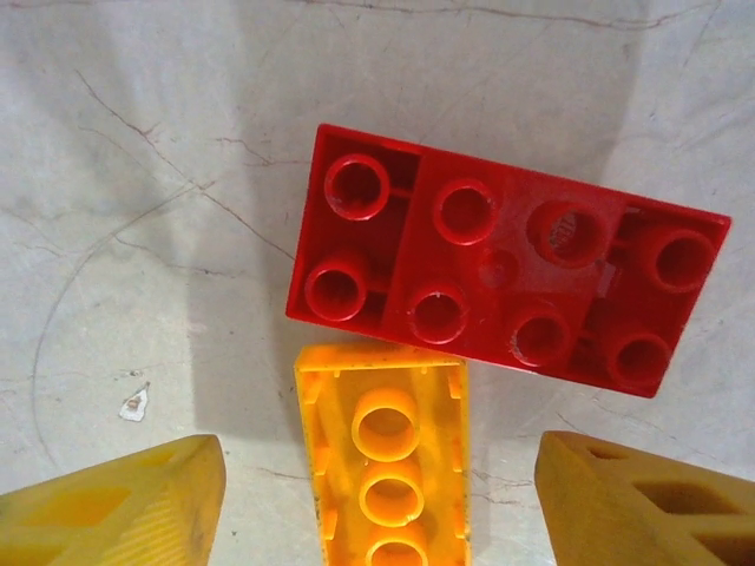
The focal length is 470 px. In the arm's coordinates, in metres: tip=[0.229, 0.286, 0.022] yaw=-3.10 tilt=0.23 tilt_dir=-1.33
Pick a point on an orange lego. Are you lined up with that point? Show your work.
Orange lego: pixel (383, 448)
Where the gripper would land: (379, 459)
Offset right in the image ≈ 0.001 m
Offset up in the image ≈ 0.003 m
Image right, in the arm's axes = (cos(yaw), sin(yaw)) = (cos(-3.10), sin(-3.10)) = (-0.999, -0.042)
Image up, in the arm's axes = (-sin(yaw), cos(yaw)) = (0.042, -0.999)
Move = offset right × image right + offset up × image up = 0.001 × (-0.999, -0.042) + 0.003 × (0.042, -0.999) = (-0.001, -0.003) m
Target = tip + move = (0.229, 0.286) + (-0.001, -0.003) = (0.228, 0.283) m
Distance to move = √((-0.001)² + (-0.003)²) = 0.003 m
Lined up (within 0.02 m)? 0.003 < 0.02, so yes
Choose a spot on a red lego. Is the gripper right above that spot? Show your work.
Red lego: pixel (501, 277)
Where the gripper would land: (379, 459)
Offset right in the image ≈ 0.020 m
Offset up in the image ≈ 0.040 m
Image right, in the arm's axes = (cos(yaw), sin(yaw)) = (cos(-3.10), sin(-3.10)) = (-0.999, -0.042)
Image up, in the arm's axes = (-sin(yaw), cos(yaw)) = (0.042, -0.999)
Move = offset right × image right + offset up × image up = 0.020 × (-0.999, -0.042) + 0.040 × (0.042, -0.999) = (-0.018, -0.041) m
Target = tip + move = (0.229, 0.286) + (-0.018, -0.041) = (0.211, 0.245) m
Distance to move = √((-0.018)² + (-0.041)²) = 0.045 m
Lined up (within 0.02 m)? 0.045 ≥ 0.02, so no
